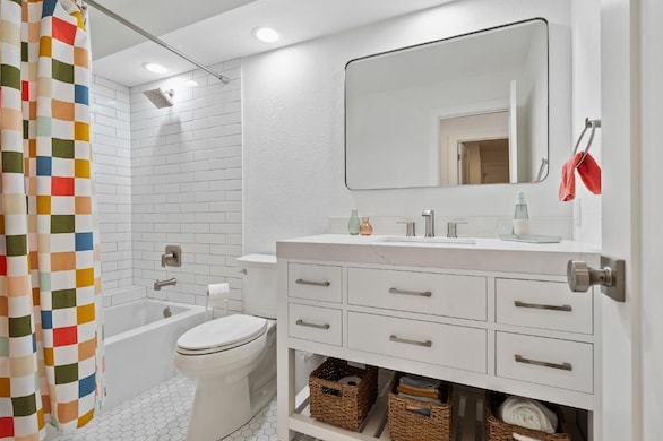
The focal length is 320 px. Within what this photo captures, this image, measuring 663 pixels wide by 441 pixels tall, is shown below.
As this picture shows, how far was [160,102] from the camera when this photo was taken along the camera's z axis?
2.50 m

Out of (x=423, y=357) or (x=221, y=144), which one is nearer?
(x=423, y=357)

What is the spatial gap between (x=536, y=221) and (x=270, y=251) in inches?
63.2

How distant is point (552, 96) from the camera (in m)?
1.51

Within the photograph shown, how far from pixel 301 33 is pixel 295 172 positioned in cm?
86

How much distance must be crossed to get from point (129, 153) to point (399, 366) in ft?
9.44

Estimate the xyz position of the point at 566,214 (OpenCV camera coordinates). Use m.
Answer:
(1.11, -0.03, 1.47)

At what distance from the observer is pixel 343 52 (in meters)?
1.98

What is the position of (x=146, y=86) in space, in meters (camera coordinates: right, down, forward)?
(-1.59, -1.16, 2.81)

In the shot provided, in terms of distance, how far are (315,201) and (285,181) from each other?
0.27 metres

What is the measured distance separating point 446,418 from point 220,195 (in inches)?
79.7

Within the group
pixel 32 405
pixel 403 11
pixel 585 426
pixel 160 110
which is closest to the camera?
pixel 32 405

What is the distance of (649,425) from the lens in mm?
407

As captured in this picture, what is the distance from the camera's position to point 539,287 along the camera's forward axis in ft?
3.45

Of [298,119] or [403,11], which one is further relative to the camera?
[298,119]

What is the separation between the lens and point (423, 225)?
177 centimetres

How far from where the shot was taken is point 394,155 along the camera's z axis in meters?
1.84

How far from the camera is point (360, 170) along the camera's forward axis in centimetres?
194

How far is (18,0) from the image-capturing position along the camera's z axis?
107 cm

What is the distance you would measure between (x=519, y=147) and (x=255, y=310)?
70.8 inches

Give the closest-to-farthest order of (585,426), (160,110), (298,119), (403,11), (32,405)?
(32,405) < (585,426) < (403,11) < (298,119) < (160,110)

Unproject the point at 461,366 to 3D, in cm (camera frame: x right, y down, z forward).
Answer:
(48, 54, 115)

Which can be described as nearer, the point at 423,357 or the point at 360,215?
the point at 423,357
